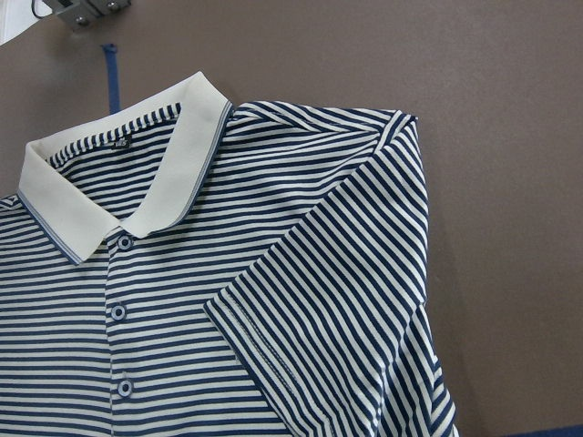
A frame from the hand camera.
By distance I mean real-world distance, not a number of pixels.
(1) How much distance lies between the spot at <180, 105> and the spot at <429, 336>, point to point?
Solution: approximately 9.2 inches
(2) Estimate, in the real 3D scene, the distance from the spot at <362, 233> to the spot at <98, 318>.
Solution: approximately 7.7 inches
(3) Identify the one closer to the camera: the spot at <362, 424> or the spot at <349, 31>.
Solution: the spot at <362, 424>
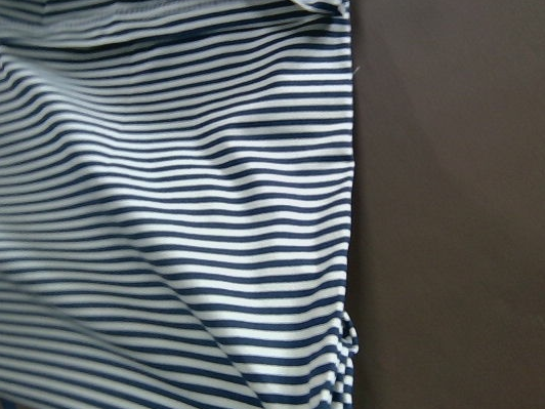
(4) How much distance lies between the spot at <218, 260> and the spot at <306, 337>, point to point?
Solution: approximately 2.3 inches
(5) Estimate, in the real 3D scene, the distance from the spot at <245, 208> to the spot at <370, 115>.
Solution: approximately 3.1 inches
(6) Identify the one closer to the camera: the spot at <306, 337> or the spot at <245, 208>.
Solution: the spot at <306, 337>
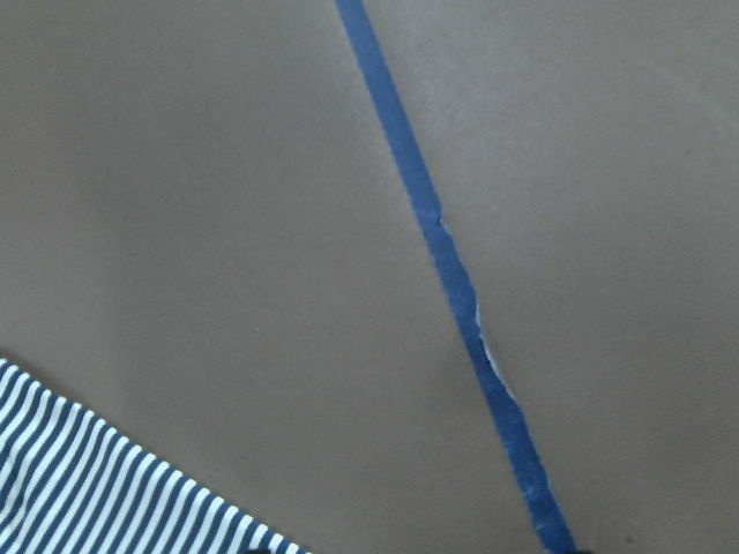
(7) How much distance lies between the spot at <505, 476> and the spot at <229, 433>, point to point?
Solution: approximately 3.9 inches
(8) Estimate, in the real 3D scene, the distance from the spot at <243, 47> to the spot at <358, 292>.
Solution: approximately 4.5 inches
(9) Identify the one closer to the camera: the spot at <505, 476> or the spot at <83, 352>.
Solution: the spot at <505, 476>
